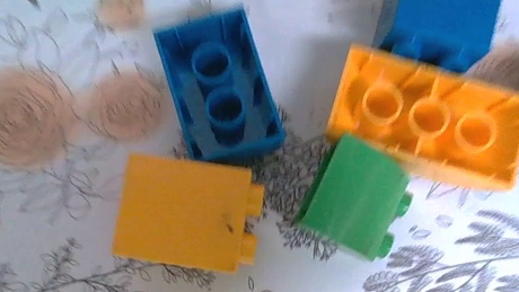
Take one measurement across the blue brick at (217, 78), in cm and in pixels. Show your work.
Real span ~ 4.9 cm
Endpoints: (200, 18), (240, 159)
Span in pixels = sqrt((240 - 200)**2 + (159 - 18)**2) = 147 px
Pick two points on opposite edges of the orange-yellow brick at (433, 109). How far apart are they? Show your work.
Real span ~ 3.5 cm
Endpoints: (415, 173), (445, 71)
Span in pixels = sqrt((445 - 415)**2 + (173 - 71)**2) = 106 px
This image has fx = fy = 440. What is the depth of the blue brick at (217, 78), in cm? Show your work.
Depth = focal length * real span / span in pixels = 440 * 4.9 / 147 = 14.7 cm
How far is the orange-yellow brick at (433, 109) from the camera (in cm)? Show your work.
Depth = focal length * real span / span in pixels = 440 * 3.5 / 106 = 14.5 cm
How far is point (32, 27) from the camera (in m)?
0.171
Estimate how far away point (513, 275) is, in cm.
16.1
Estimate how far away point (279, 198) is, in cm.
16.4
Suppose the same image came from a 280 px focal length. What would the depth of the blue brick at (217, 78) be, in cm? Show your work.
Depth = focal length * real span / span in pixels = 280 * 4.9 / 147 = 9.3 cm
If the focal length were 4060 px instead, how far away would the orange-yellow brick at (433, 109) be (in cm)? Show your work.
Depth = focal length * real span / span in pixels = 4060 * 3.5 / 106 = 134.1 cm
